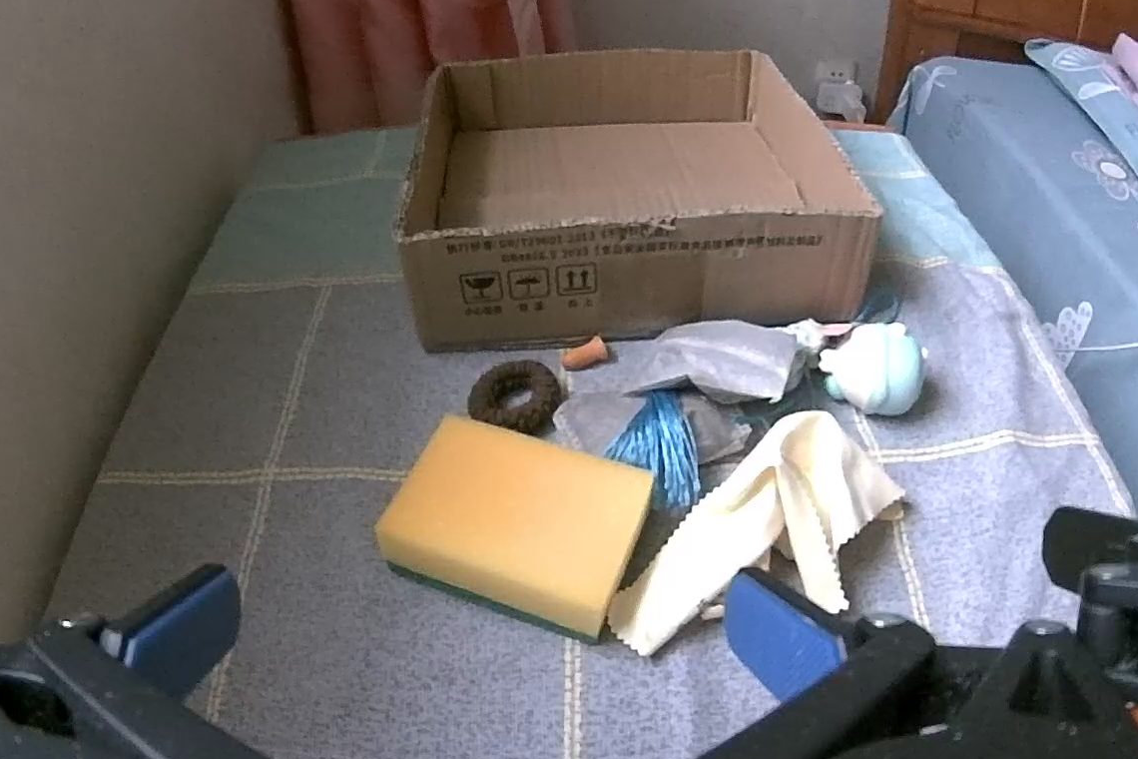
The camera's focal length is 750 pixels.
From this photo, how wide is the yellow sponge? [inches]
Around 4.0 in, I'd say.

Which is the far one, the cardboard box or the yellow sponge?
That's the cardboard box.

